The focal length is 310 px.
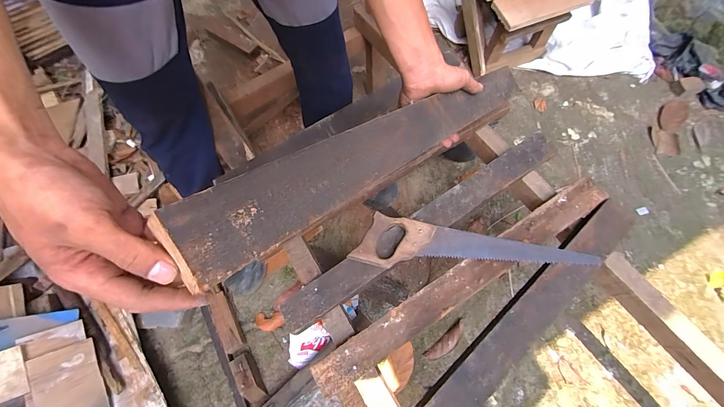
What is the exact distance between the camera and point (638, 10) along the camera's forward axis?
1.006m

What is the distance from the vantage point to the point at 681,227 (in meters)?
0.903

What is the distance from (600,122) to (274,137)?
1.112 m

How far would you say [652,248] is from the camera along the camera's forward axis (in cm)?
87.6

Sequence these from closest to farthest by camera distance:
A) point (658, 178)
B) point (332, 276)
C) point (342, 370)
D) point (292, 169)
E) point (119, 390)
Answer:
point (292, 169), point (342, 370), point (332, 276), point (119, 390), point (658, 178)

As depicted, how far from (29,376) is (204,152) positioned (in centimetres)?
60.4

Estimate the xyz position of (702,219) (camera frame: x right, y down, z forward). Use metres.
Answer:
(1.007, 0.049, 0.923)

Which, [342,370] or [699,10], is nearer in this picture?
[342,370]

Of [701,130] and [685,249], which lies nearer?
[685,249]

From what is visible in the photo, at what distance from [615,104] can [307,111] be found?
43.84 inches

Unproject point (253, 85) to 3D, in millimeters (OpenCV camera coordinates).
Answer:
(-291, -316, 834)

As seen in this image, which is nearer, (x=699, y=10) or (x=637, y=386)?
(x=637, y=386)

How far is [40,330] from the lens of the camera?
0.720 meters

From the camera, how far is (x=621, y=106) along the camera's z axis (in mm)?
1100

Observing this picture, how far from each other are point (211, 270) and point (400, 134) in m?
0.242

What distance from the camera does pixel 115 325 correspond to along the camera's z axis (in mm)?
780

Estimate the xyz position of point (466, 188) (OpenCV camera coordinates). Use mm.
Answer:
(205, -28, 611)

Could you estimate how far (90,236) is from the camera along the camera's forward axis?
0.185 metres

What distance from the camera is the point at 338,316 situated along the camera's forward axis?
55.8cm

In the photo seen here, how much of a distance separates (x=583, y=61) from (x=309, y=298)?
1.214 meters

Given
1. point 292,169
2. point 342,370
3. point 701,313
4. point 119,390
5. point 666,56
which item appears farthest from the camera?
point 666,56

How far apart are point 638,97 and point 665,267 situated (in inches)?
24.72

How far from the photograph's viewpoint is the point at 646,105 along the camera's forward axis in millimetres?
1100
